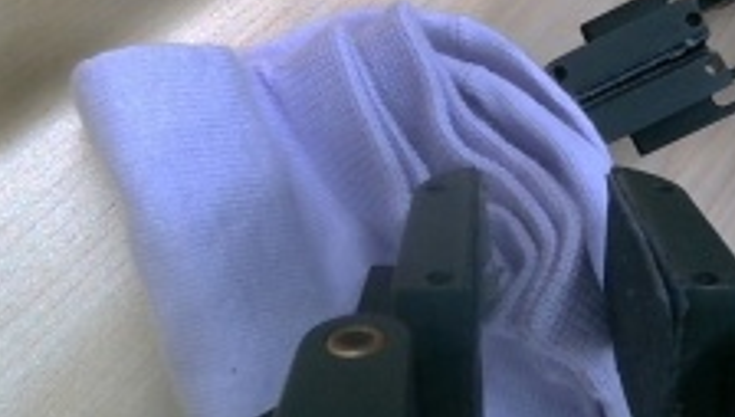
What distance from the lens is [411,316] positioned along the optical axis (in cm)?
7.2

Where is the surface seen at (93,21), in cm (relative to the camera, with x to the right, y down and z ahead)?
(-4.7, -3.3, 13.1)

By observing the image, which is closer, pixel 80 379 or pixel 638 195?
pixel 638 195

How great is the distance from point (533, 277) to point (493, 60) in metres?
0.04

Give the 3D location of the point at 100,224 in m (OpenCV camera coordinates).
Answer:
(-0.044, 0.003, 0.128)

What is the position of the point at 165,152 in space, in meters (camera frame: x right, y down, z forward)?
(-0.027, -0.008, 0.101)

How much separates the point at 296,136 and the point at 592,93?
57mm

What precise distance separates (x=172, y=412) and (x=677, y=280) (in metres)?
0.08

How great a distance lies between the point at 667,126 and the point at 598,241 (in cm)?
4.7

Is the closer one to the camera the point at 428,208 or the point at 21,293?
the point at 428,208

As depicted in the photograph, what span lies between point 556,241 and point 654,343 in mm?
27

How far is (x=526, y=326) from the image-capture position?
0.323 ft

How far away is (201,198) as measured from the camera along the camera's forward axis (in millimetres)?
103

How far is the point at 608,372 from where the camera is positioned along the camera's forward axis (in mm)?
96

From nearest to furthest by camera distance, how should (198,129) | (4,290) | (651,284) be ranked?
(651,284) < (198,129) < (4,290)

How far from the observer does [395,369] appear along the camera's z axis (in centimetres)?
6.5

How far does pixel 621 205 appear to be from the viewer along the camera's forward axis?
0.288 feet

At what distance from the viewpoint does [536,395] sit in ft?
0.33

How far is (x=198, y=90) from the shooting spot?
0.333 feet

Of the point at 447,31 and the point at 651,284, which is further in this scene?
the point at 447,31

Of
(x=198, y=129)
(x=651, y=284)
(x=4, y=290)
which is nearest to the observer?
(x=651, y=284)

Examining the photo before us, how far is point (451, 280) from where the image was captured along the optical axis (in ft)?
0.24
